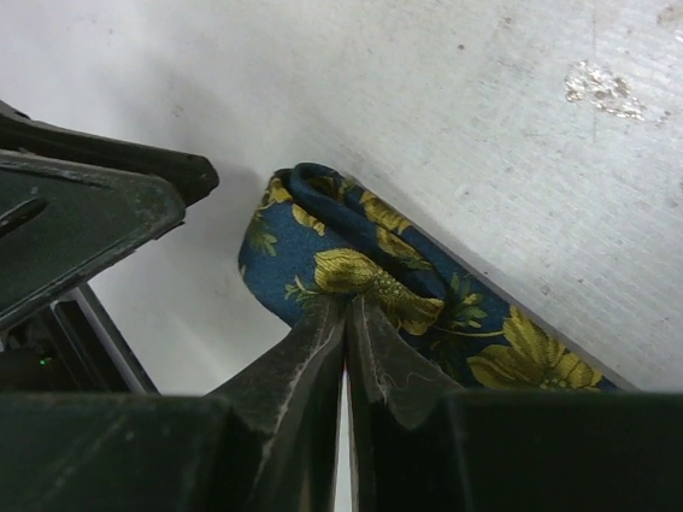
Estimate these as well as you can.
Estimate how far from the lens the point at (x=245, y=42) is. Answer in mm. Number only.
223
What's the camera's distance to the point at (x=595, y=247)? Answer in mm. Number only.
136
What is the distance between the camera and the point at (x=557, y=22)? Answer in mm. Number only.
138
